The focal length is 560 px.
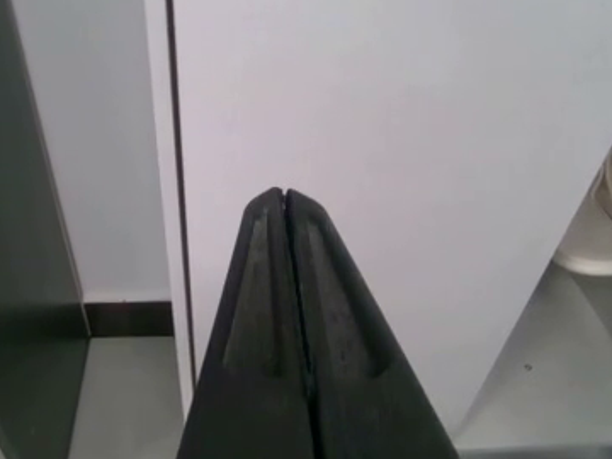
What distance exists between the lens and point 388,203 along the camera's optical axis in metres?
0.377

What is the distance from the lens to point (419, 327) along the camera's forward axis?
1.544ft

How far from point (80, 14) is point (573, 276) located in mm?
726

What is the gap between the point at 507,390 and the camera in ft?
2.289

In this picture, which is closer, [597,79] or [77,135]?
[597,79]

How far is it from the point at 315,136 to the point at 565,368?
551 millimetres

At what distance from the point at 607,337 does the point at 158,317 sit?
0.627 metres

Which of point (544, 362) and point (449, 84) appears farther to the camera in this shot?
point (544, 362)

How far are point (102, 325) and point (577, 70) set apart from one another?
2.454ft

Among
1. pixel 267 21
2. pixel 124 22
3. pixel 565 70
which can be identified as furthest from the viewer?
pixel 124 22

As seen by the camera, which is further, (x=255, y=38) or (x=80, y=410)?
(x=80, y=410)

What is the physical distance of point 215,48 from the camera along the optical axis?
288 mm

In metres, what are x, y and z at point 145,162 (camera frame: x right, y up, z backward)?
(-0.203, 0.084, -0.681)

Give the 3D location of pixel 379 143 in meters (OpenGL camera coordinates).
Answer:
(0.043, 0.052, -0.344)

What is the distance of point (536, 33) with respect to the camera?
1.026 feet

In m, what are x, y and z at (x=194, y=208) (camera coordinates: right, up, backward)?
(-0.073, 0.014, -0.355)

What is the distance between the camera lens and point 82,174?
26.80 inches

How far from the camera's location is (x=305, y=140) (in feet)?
1.095

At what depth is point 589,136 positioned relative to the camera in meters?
0.365

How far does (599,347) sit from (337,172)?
56.3cm

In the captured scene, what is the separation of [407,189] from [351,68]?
96 millimetres

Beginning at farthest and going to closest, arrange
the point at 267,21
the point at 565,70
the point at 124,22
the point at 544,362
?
the point at 544,362 → the point at 124,22 → the point at 565,70 → the point at 267,21

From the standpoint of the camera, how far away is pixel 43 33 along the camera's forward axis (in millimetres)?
563
